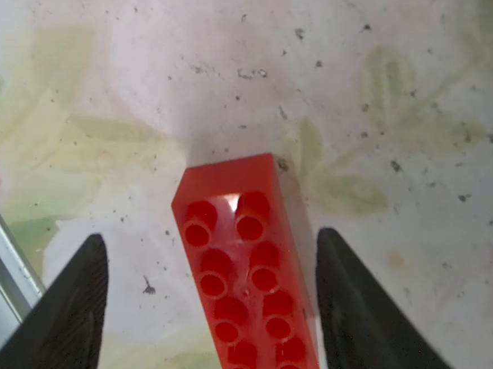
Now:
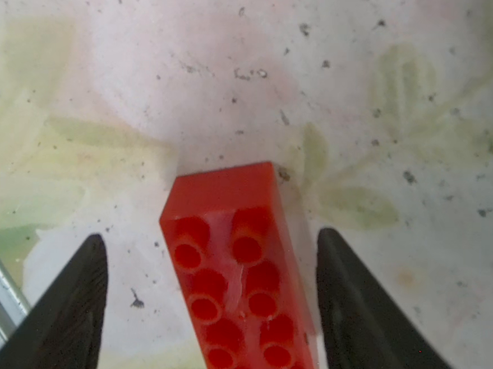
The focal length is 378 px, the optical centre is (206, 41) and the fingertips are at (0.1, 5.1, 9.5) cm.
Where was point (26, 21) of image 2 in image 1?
[51, 28]
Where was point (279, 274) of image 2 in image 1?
[279, 252]
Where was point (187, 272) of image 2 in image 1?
[196, 250]
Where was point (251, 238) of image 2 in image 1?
[254, 218]
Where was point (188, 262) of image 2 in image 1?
[197, 241]
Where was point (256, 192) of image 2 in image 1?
[258, 180]
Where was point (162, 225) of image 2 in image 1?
[174, 211]
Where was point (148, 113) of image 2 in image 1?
[160, 111]
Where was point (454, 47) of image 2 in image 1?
[431, 48]
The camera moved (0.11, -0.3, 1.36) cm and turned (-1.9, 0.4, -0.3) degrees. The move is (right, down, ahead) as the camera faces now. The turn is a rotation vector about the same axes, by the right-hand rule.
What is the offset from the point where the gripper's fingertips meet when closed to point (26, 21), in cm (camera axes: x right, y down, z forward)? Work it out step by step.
In image 1: (51, 28)
Lens distortion: small
Corrected for the turn = (51, 28) rotated by (1.9, -0.4, 0.3) degrees = (48, 15)
Parallax in x = 48 - 26 = 22 px
Pixels from centre = 48 - 206 = -158 px
Depth = (focal length * move right - pixels from centre * move ahead) / parallax = (378 * 0.11 - (-158) * 1.36) / 22 = (41.58 - (-214.88)) / 22 = 256.46 / 22 = 11.7 cm
Right of the camera = (x - centre x) * depth / focal length = (26 - 206) * 11.7 / 378 = -5.6 cm
Down from the camera = (y - centre y) * depth / focal length = (21 - 41) * 11.7 / 378 = -0.6 cm
Offset = (right, down, depth) - fingertips = (-5.6, -0.6, 11.7) - (0.1, 5.1, 9.5) = (-5.7, -5.7, 2.2) cm
Between the fingers? no
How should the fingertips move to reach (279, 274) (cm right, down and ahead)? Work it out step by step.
In image 1: (279, 252)
Lens distortion: small
Corrected for the turn = (279, 252) rotated by (1.9, -0.4, 0.3) degrees = (274, 236)
Parallax in y = 236 - 274 = -38 px
Pixels from centre = 236 - 41 = 195 px
Depth = (focal length * move down - pixels from centre * move ahead) / parallax = (378 * (-0.3) - 195 * 1.36) / (-38) = (-113.4 - 265.2) / (-38) = -378.6 / (-38) = 10.0 cm
Right of the camera ~ 1.9 cm
Down from the camera ~ 5.7 cm
Offset = (right, down, depth) - fingertips = (1.9, 5.7, 10.0) - (0.1, 5.1, 9.5) = (1.8, 0.6, 0.5) cm
Between the fingers? yes
